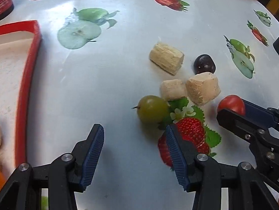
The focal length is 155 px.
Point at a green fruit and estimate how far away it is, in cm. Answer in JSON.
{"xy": [152, 108], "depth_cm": 13.0}
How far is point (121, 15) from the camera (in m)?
0.217
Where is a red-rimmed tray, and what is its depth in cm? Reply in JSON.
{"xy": [28, 63], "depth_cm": 12.5}
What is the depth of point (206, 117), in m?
0.157
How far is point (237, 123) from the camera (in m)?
0.110
